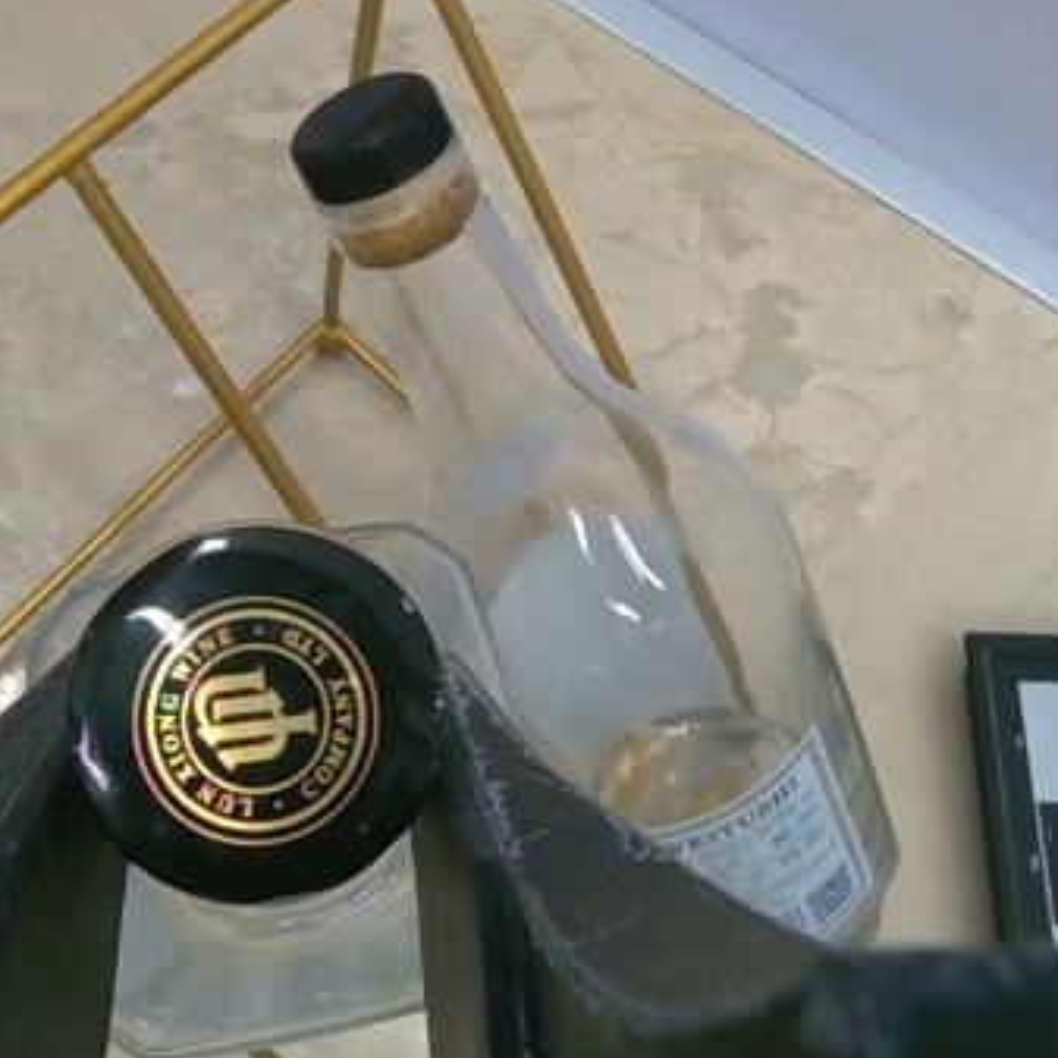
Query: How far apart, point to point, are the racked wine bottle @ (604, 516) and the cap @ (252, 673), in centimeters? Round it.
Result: 17
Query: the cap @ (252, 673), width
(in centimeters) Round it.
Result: 3
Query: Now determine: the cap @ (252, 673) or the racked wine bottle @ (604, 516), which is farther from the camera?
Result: racked wine bottle
